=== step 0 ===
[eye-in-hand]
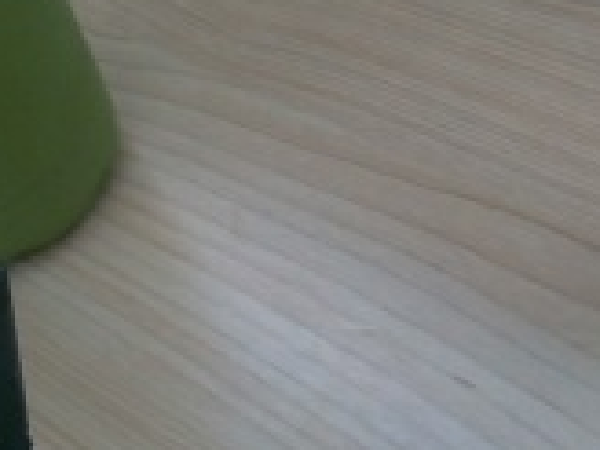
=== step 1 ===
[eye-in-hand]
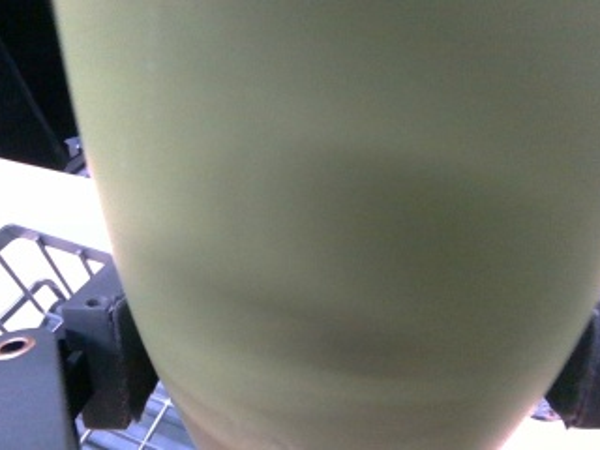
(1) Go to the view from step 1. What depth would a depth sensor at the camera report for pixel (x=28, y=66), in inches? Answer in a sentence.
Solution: The picture puts pixel (x=28, y=66) at a depth of 45 inches.
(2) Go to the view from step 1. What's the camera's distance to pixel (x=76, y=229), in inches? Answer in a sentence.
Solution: The depth of pixel (x=76, y=229) is 14 inches.
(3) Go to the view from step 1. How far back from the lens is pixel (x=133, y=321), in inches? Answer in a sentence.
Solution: Measured from the camera, pixel (x=133, y=321) is 3 inches away.
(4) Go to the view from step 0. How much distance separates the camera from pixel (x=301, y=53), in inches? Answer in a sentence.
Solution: Pixel (x=301, y=53) lies at roughly 9 inches from the camera.
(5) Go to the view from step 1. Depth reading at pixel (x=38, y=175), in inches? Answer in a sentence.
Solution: The depth of pixel (x=38, y=175) is 17 inches.
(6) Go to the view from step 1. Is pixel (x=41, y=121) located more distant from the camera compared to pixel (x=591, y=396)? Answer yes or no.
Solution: yes
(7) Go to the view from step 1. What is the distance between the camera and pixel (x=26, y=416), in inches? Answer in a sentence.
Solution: From where the picture was taken, pixel (x=26, y=416) is about 2 inches away.
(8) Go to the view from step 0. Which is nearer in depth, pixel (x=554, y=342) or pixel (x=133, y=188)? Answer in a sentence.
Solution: For pixel (x=554, y=342) versus pixel (x=133, y=188), closer to the camera is pixel (x=554, y=342).
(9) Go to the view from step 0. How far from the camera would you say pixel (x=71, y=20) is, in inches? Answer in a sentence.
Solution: Relative to the camera, pixel (x=71, y=20) sits at a depth of 7 inches.
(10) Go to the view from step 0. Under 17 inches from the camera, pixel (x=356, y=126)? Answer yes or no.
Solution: yes
